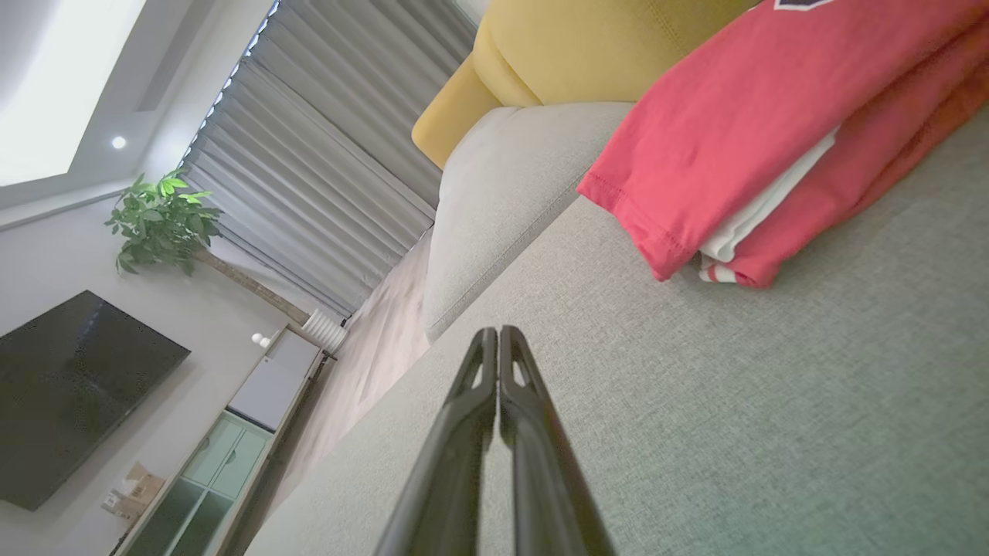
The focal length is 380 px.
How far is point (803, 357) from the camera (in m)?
0.146
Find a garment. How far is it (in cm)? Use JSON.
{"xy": [756, 132], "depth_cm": 17.7}
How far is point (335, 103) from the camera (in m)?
3.239
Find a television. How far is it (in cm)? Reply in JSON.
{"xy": [70, 393], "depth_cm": 187.0}
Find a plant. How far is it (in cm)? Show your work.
Pixel: (158, 224)
Edge pixels: (162, 264), (164, 175)
Size in the image = √((164 − 162)² + (264 − 175)²) = 89 px
Physical size ≈ 67.8 cm
Depth = focal length × physical size / size in the image = 380 × 67.8 / 89 = 289.5 cm
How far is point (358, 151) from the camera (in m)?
3.400
